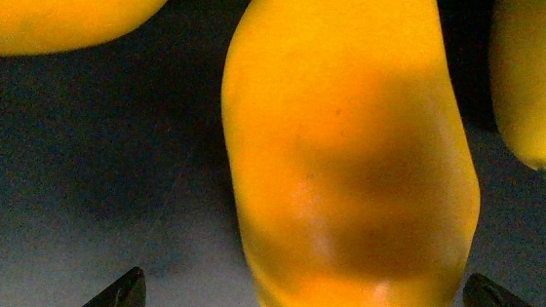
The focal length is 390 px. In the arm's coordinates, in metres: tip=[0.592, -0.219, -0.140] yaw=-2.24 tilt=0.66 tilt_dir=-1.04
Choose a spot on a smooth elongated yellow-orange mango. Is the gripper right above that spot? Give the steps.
Smooth elongated yellow-orange mango: pixel (350, 174)
Spot straight below the gripper: (302, 284)
Error right in the image ≈ 0.001 m
Error up in the image ≈ 0.025 m
Image right, in the arm's axes = (cos(yaw), sin(yaw)) = (cos(-2.24), sin(-2.24)) = (-0.620, -0.784)
Image up, in the arm's axes = (-sin(yaw), cos(yaw)) = (0.784, -0.620)
Move = error right × image right + error up × image up = 0.001 × (-0.620, -0.784) + 0.025 × (0.784, -0.620) = (0.019, -0.016) m
Goal = tip + move = (0.592, -0.219) + (0.019, -0.016) = (0.611, -0.235) m
Length of the move = √(0.019² + (-0.016)²) = 0.025 m
Lined up (within 0.02 m)? 0.025 ≥ 0.02, so no
